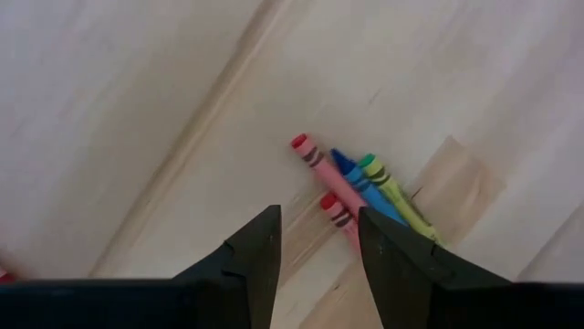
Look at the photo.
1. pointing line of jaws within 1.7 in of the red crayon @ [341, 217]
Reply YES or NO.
YES
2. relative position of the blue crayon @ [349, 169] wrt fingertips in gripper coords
About 0.6 in to the right, 0.4 in up and 1.1 in forward.
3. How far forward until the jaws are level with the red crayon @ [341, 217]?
Roughly 1.0 in ahead of the tips.
